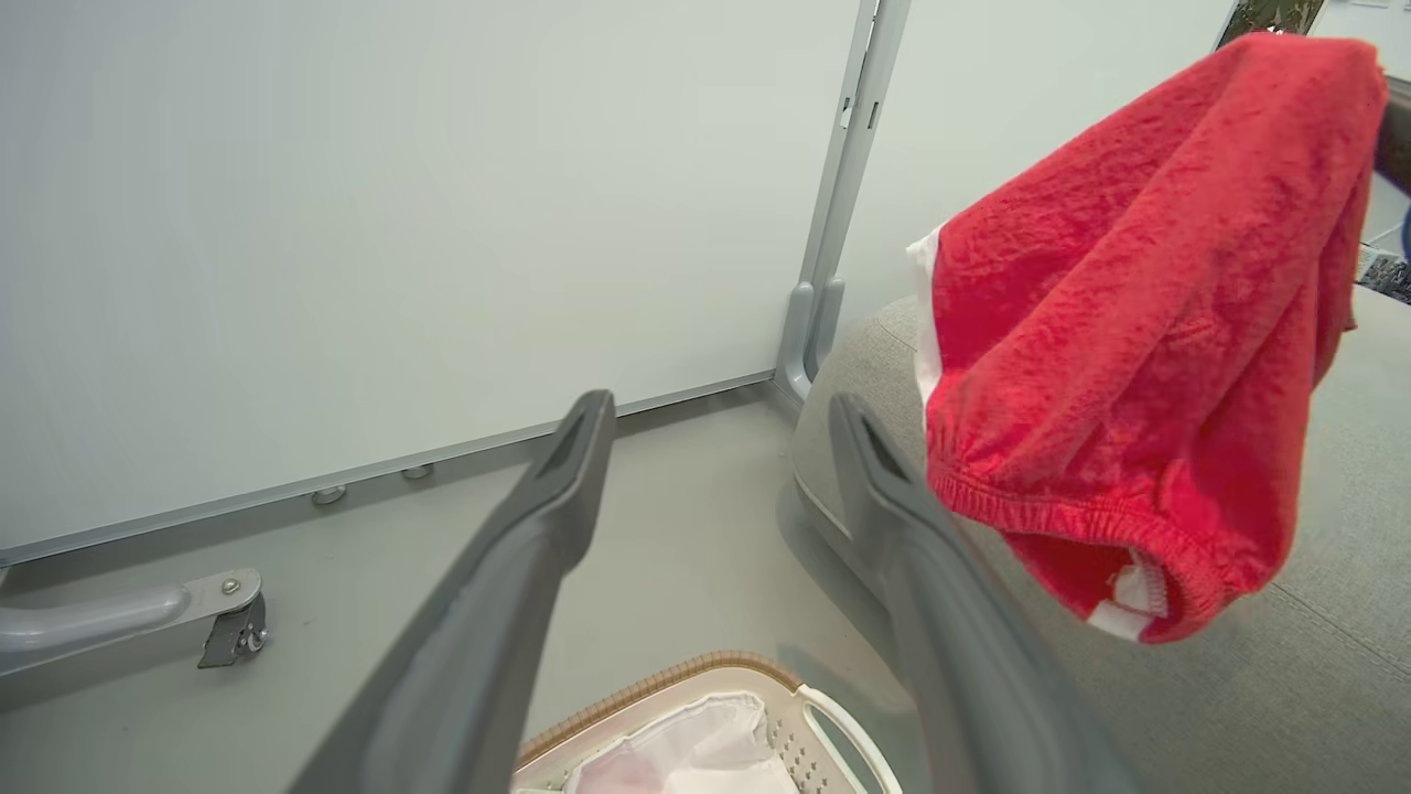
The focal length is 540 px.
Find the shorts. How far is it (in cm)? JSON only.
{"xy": [1135, 309], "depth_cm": 20.2}
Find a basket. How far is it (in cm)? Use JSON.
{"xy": [684, 678], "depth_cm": 40.6}
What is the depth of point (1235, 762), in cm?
31.6
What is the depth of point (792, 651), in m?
0.588
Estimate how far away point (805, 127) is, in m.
0.698
